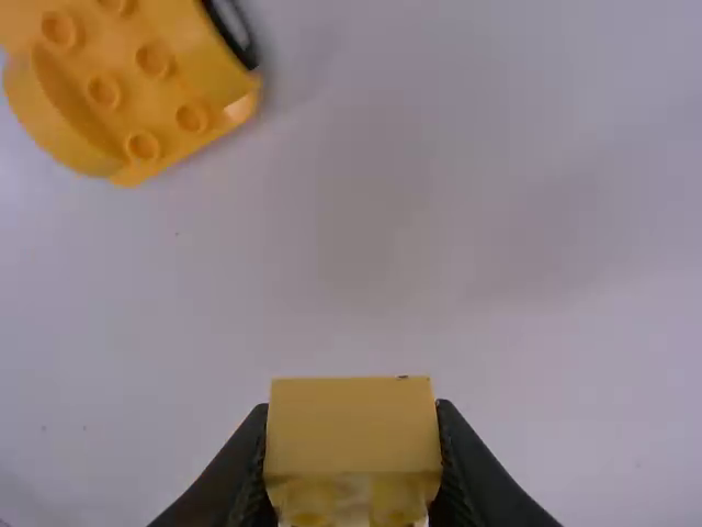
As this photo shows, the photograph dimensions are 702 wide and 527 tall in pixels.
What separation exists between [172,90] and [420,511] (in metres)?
0.11

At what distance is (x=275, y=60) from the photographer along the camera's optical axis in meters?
0.12

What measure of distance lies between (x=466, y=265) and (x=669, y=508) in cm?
19.5

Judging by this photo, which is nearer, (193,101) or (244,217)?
(193,101)

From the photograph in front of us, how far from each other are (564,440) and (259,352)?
0.486 ft

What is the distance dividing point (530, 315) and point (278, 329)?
9.9 centimetres

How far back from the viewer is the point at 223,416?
0.628ft

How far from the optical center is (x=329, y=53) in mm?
123

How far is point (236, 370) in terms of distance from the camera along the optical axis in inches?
7.05

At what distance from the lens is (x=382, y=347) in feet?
0.57

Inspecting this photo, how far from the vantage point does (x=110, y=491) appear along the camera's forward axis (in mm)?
216

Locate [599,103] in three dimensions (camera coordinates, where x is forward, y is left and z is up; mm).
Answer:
(131, -76, 50)

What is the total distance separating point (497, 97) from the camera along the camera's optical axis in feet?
0.42

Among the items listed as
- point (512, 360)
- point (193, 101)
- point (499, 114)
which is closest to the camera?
point (193, 101)

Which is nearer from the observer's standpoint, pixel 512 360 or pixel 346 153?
pixel 346 153

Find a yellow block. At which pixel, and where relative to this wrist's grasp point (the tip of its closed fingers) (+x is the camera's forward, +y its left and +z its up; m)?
[351, 422], offset (-0.015, 0.001, 0.006)

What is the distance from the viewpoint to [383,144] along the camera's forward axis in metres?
0.14

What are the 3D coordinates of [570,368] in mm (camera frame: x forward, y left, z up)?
(180, -92, -42)

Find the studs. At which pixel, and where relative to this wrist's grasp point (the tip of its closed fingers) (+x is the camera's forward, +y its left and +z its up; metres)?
(142, 144), offset (0.020, 0.057, 0.068)
